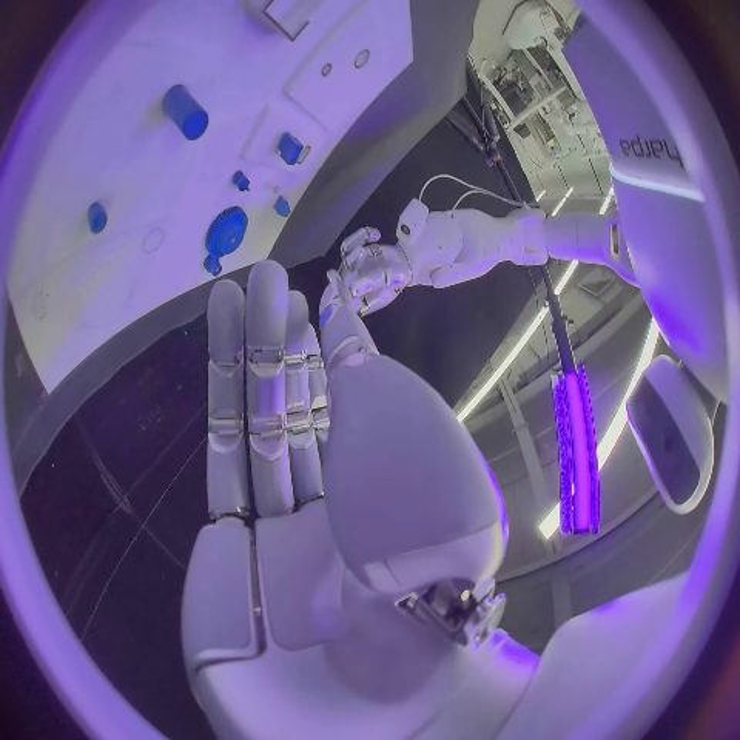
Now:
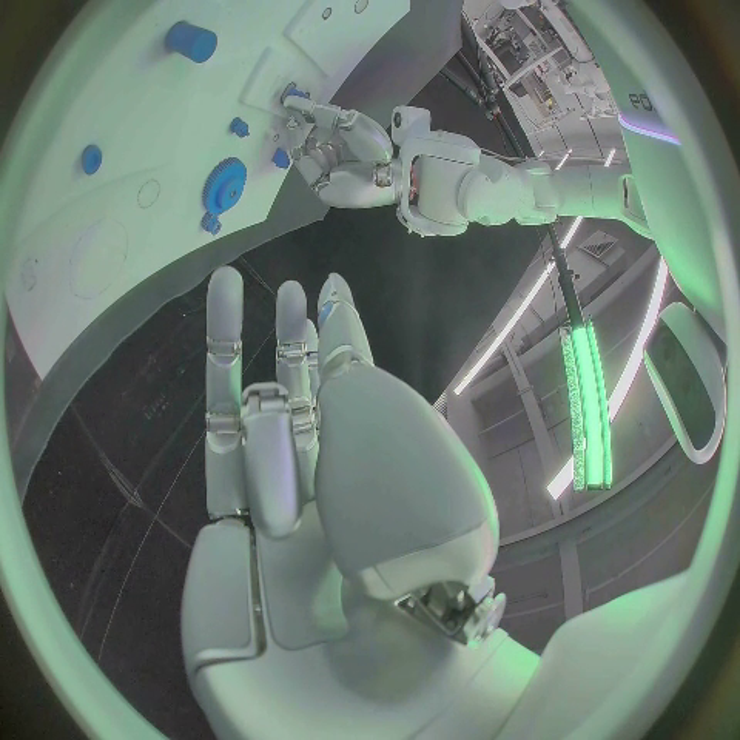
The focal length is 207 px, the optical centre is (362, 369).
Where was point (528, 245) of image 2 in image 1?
[524, 285]
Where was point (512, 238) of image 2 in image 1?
[509, 277]
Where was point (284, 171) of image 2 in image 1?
[284, 218]
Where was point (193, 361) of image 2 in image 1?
[191, 378]
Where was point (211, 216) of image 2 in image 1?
[213, 259]
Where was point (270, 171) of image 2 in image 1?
[271, 218]
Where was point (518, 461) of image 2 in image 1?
[512, 498]
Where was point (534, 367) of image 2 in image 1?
[529, 405]
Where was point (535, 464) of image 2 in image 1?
[529, 501]
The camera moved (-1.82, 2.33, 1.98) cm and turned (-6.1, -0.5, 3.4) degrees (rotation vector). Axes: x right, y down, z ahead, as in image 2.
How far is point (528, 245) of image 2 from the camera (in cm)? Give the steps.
Same point in image 1: (524, 285)
Lens distortion: too large to triangulate
Estimated depth ≈ 104.5 cm
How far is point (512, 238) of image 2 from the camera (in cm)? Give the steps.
Same point in image 1: (509, 277)
Lens distortion: too large to triangulate
Estimated depth ≈ 102.5 cm
